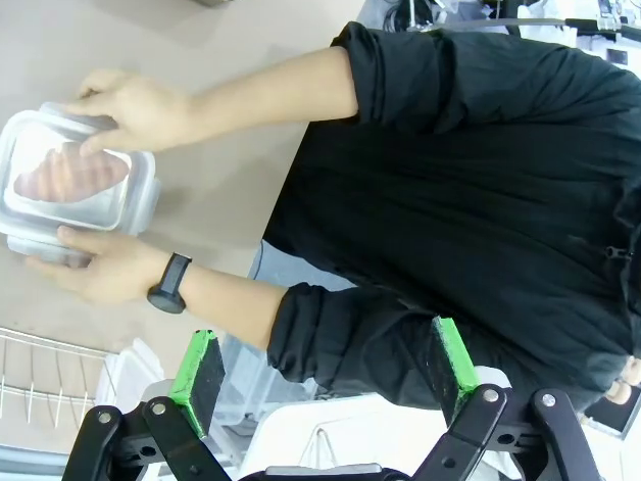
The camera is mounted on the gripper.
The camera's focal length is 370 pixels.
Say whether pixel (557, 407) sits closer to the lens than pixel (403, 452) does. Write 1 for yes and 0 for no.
1
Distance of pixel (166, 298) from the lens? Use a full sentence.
Pixel (166, 298) has a depth from the camera of 35.5 centimetres.
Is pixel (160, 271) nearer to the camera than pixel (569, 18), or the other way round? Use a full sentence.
Comparing pixel (569, 18) and pixel (160, 271), the smaller distance from the camera belongs to pixel (160, 271).
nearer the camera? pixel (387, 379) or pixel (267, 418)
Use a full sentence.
From the camera's viewpoint, the closer of pixel (387, 379) and pixel (267, 418) is pixel (387, 379).
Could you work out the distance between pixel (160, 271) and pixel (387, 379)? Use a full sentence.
The segment joining pixel (160, 271) and pixel (387, 379) has a length of 25.7 centimetres.
